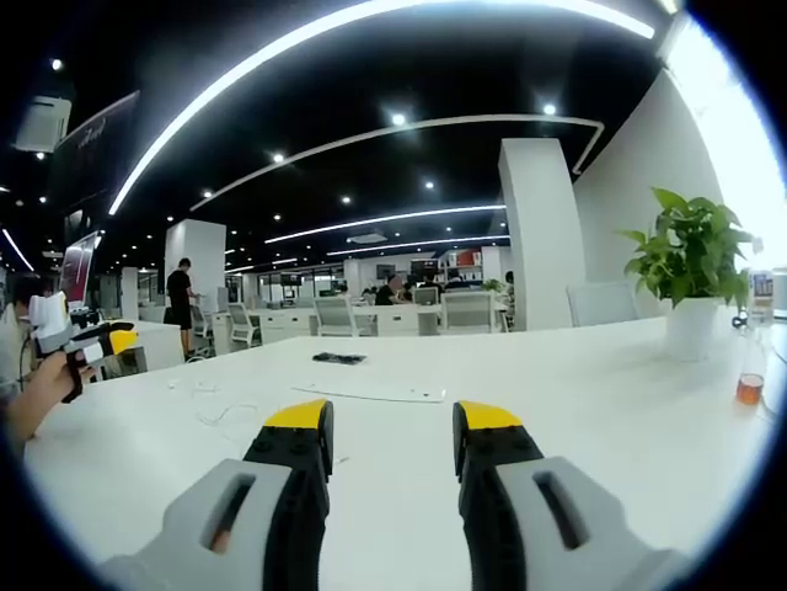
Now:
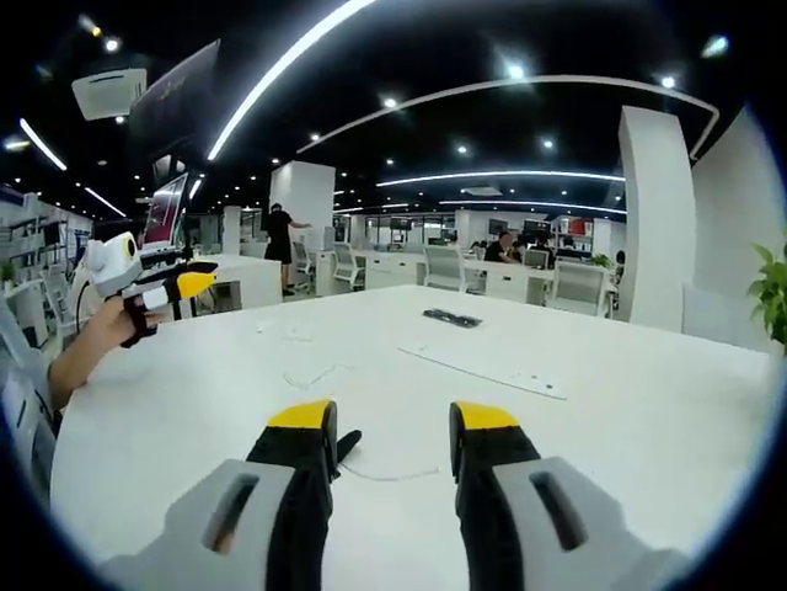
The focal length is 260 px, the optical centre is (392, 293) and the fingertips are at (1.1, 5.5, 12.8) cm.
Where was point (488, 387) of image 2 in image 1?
[376, 404]
